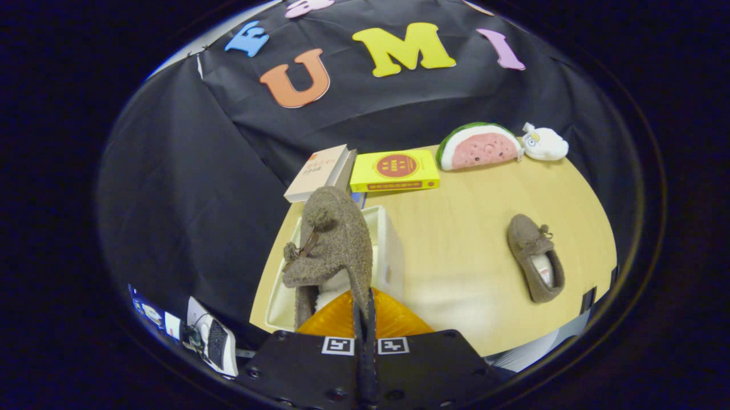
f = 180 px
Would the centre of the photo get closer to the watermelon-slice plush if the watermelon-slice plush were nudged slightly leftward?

Yes.

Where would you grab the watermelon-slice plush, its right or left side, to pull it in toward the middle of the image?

Left.

